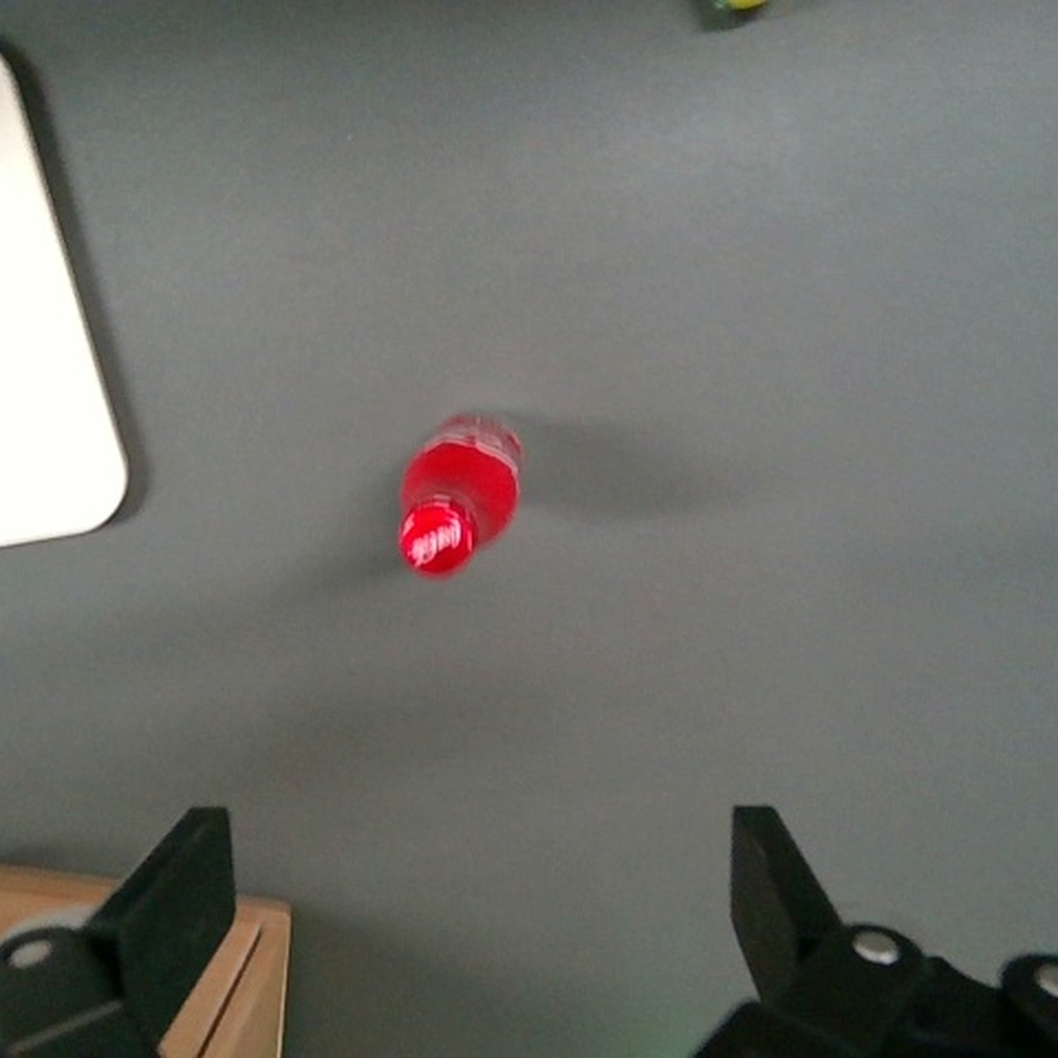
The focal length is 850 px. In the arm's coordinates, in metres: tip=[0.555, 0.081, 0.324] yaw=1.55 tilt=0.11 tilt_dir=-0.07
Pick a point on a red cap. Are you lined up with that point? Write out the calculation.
Red cap: at (439, 530)
Where the gripper would land: (513, 487)
Gap right in the image ≈ -0.022 m
Gap up in the image ≈ 0.018 m (measured in the arm's xy plane; from this camera angle, the point appears below the landing spot)
Image right, in the arm's axes = (cos(yaw), sin(yaw)) = (cos(1.55), sin(1.55)) = (0.021, 1.000)
Image up, in the arm's axes = (-sin(yaw), cos(yaw)) = (-1.000, 0.021)
Move = gap right × image right + gap up × image up = -0.022 × (0.021, 1.000) + 0.018 × (-1.000, 0.021) = (-0.018, -0.022) m
Goal = tip + move = (0.555, 0.081) + (-0.018, -0.022) = (0.537, 0.059) m
Distance to move = √((-0.018)² + (-0.022)²) = 0.028 m
Lined up (within 0.02 m)? 0.028 ≥ 0.02, so no
